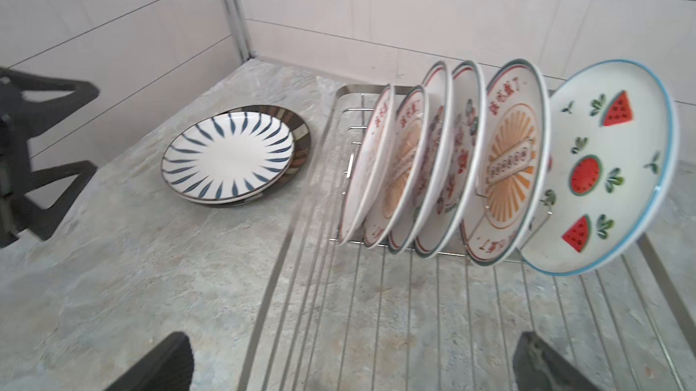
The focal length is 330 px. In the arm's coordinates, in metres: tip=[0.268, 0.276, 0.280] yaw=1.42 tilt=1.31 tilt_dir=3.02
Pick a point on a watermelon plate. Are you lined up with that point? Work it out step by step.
Watermelon plate: pixel (606, 166)
Going straight down, the gripper lands: below the image
Error right in the image ≈ 0.228 m
Error up in the image ≈ 0.183 m
Image right, in the arm's axes = (cos(yaw), sin(yaw)) = (cos(1.42), sin(1.42)) = (0.150, 0.989)
Image up, in the arm's axes = (-sin(yaw), cos(yaw)) = (-0.989, 0.150)
Move = error right × image right + error up × image up = 0.228 × (0.150, 0.989) + 0.183 × (-0.989, 0.150) = (-0.147, 0.253) m
Goal = tip + move = (0.268, 0.276) + (-0.147, 0.253) = (0.121, 0.529) m
Length of the move = √((-0.147)² + 0.253²) = 0.293 m
Lined up (within 0.02 m)? 0.293 ≥ 0.02, so no
